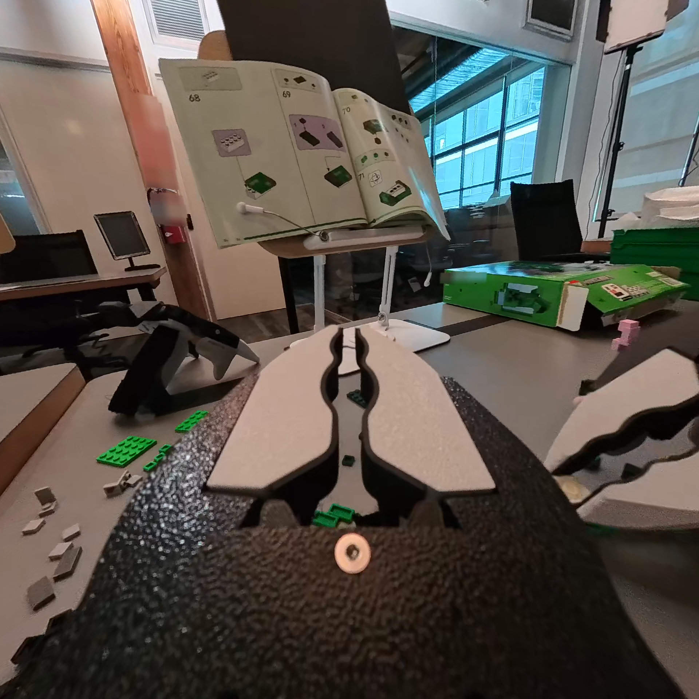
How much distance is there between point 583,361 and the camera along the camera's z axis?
35.8 centimetres

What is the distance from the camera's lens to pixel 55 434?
0.973 ft

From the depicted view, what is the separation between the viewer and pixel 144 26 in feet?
8.325

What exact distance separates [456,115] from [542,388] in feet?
20.684

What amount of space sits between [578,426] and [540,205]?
1.603 metres

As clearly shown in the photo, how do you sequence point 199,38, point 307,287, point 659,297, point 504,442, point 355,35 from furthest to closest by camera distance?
point 307,287
point 199,38
point 659,297
point 355,35
point 504,442

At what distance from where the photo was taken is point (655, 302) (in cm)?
44.3

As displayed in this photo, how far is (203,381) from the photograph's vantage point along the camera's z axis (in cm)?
38.9

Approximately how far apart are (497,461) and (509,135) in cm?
577.6

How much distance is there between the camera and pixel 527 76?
3765mm

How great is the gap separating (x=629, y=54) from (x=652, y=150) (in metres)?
2.624

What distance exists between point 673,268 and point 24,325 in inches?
86.59

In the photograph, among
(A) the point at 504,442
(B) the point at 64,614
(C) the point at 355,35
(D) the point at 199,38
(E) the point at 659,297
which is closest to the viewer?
(A) the point at 504,442

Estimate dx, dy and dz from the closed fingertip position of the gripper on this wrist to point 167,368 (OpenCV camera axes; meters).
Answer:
(-0.212, 0.032, 0.198)

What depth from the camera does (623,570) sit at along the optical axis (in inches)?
5.72

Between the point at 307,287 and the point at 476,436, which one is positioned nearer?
the point at 476,436

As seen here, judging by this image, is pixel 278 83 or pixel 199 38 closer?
pixel 278 83

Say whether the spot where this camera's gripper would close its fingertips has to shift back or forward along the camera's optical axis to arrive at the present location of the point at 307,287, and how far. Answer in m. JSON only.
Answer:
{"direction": "forward", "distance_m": 4.131}

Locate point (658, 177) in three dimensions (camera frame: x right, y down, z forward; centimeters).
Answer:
(324.4, -180.3, 308.0)

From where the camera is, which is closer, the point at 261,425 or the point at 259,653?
the point at 259,653

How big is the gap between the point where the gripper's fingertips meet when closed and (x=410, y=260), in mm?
3825

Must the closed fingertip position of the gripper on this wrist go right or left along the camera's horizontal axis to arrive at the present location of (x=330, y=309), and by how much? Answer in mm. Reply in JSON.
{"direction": "left", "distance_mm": 235}

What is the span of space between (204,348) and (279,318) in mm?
3156

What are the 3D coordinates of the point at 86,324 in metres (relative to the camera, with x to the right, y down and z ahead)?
(-1.183, -0.111, 1.321)

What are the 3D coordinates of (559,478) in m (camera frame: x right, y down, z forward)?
(0.116, 0.071, 0.162)

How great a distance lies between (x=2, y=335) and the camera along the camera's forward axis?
4.524 ft

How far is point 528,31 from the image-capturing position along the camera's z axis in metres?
2.856
